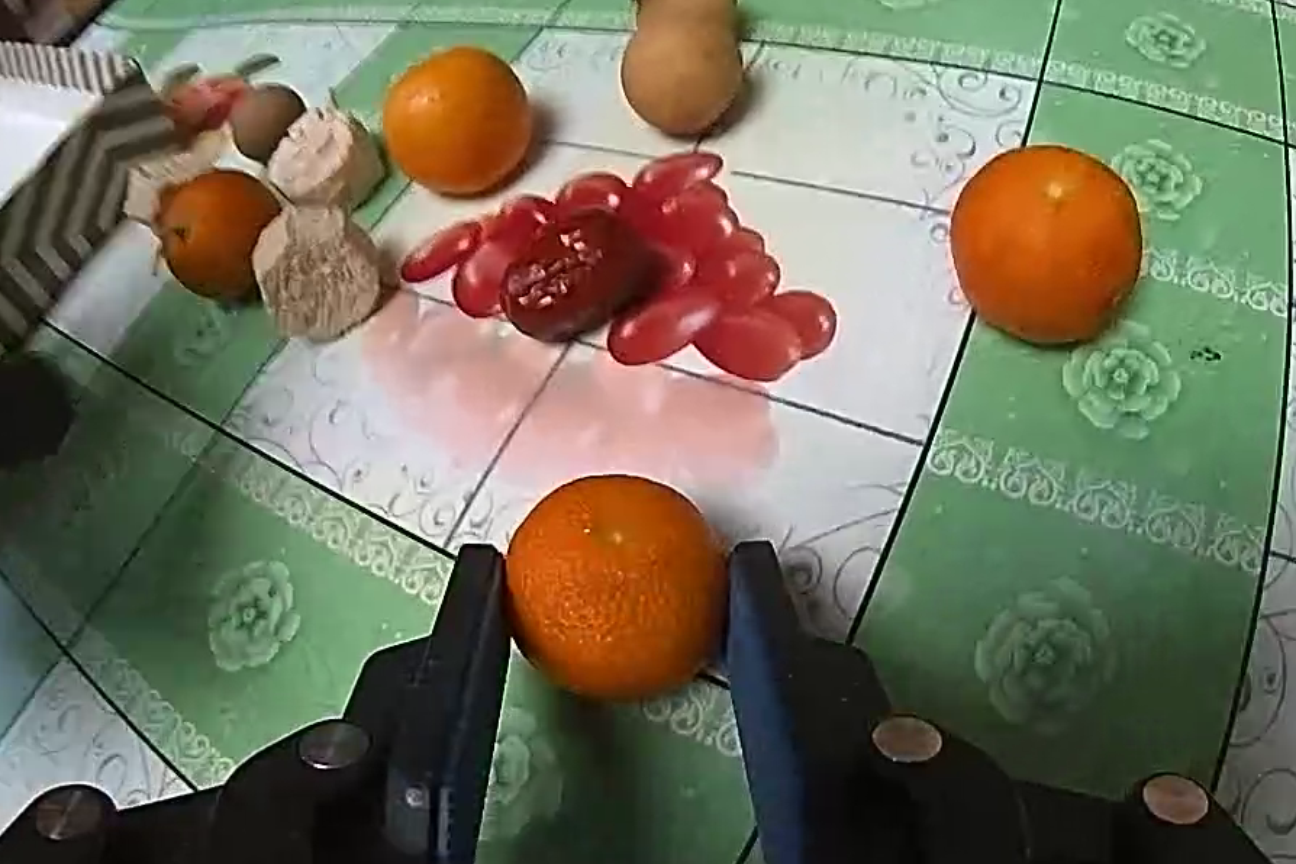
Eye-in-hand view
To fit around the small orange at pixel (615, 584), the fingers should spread 1.1 inches.
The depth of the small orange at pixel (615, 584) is 4.2 inches.
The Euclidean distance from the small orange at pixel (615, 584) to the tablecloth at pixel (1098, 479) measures 3.0 inches.
